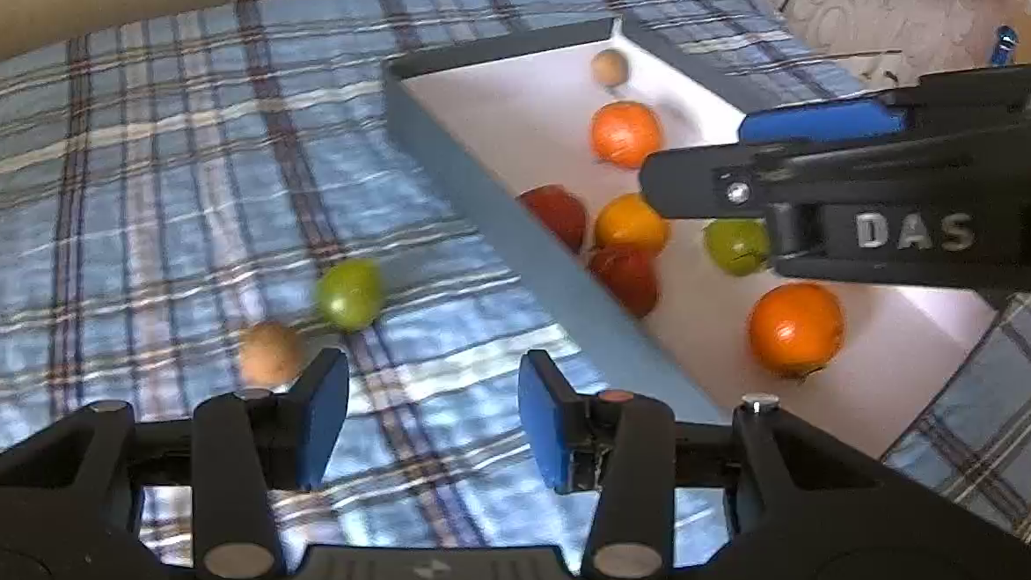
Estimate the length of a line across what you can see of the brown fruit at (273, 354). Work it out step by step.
Physical span ≈ 2.3 cm
Edge pixels: (239, 354), (301, 354)
Apparent span = 301 - 239 = 62 px
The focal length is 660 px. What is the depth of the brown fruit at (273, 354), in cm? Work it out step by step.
Depth = focal length * physical span / apparent span = 660 * 2.3 / 62 = 24.5 cm
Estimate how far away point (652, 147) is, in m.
0.32
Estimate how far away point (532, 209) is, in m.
0.27
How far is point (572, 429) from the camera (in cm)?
10.1
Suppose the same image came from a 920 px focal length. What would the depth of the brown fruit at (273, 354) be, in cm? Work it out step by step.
Depth = focal length * physical span / apparent span = 920 * 2.3 / 62 = 34.1 cm
